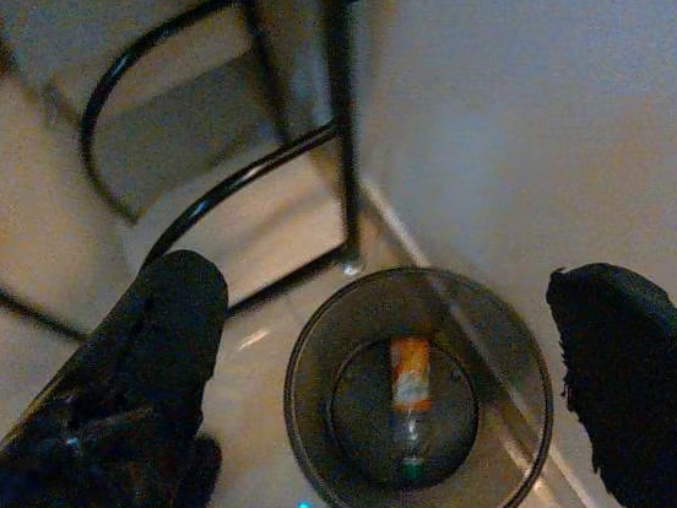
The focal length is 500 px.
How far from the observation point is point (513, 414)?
0.577 meters

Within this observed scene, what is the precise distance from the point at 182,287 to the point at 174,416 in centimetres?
2.2

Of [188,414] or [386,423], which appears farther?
[386,423]

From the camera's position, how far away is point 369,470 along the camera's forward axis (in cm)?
64.9

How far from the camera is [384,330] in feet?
2.265

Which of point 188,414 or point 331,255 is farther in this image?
point 331,255

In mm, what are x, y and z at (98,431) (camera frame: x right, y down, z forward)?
(-29, 21, 62)

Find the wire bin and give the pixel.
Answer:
(317, 439)

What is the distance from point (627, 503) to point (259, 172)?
477 millimetres

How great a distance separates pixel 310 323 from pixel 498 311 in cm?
19.5

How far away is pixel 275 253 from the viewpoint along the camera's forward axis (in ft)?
2.550

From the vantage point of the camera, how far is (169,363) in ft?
0.246

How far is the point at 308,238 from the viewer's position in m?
0.781

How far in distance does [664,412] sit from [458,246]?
0.484m

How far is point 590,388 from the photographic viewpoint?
8.7 centimetres

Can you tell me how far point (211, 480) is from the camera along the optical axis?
684mm

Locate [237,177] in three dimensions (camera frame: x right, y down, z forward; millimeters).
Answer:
(-104, -79, 513)

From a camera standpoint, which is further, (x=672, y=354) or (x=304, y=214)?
(x=304, y=214)
